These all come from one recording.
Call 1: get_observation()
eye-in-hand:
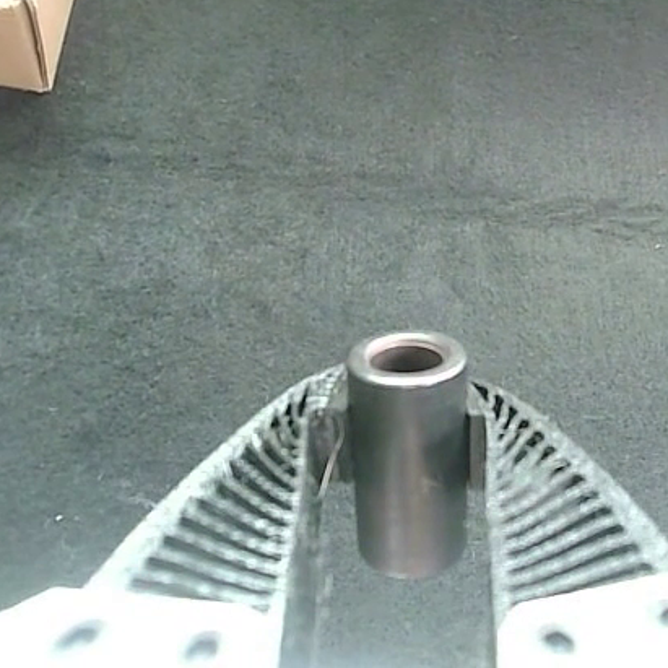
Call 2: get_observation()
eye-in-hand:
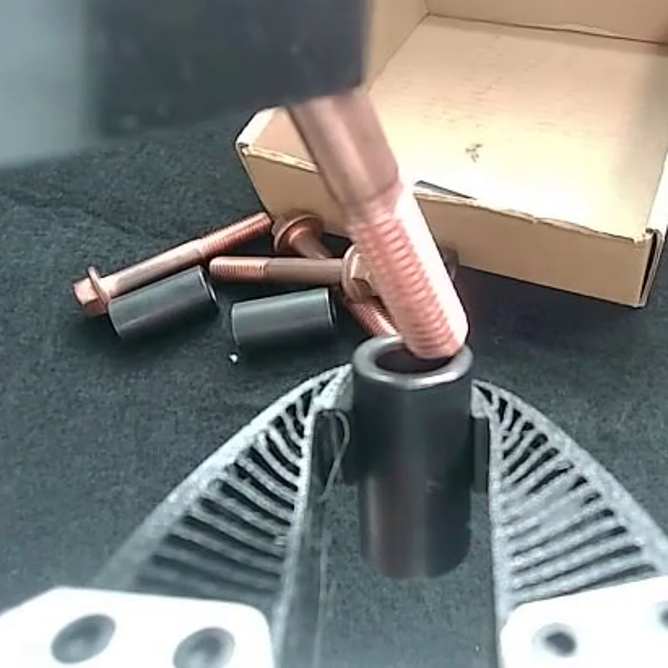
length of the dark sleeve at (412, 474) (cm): 4
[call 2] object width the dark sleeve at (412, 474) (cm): 2
